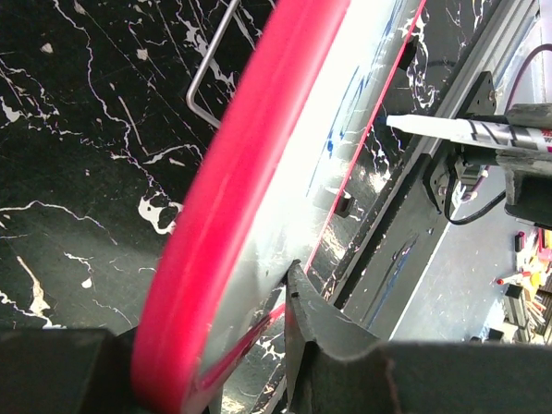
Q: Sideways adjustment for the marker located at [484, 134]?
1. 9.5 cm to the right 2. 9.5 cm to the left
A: 1. 9.5 cm to the right
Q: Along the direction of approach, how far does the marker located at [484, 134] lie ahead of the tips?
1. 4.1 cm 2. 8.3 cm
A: 1. 4.1 cm
